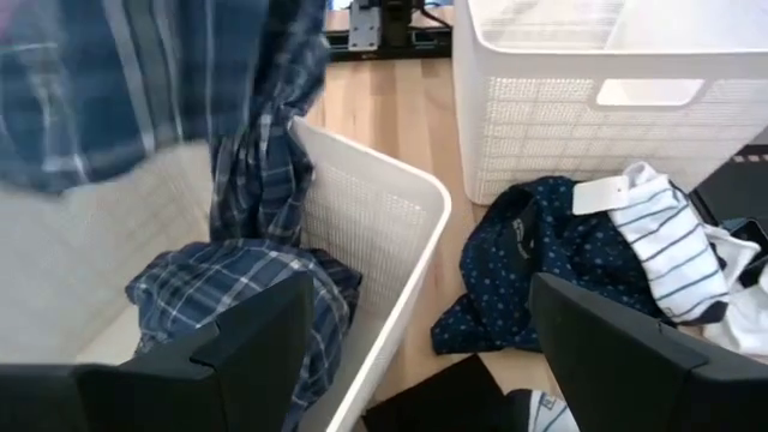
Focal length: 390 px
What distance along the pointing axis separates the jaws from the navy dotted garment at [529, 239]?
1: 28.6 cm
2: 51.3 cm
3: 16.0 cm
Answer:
1
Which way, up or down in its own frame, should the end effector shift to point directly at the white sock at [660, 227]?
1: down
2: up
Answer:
1
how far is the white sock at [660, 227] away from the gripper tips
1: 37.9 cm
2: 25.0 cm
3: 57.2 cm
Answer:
1
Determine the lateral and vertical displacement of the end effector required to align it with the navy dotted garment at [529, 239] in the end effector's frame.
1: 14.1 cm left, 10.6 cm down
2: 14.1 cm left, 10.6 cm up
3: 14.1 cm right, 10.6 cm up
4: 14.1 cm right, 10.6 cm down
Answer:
4
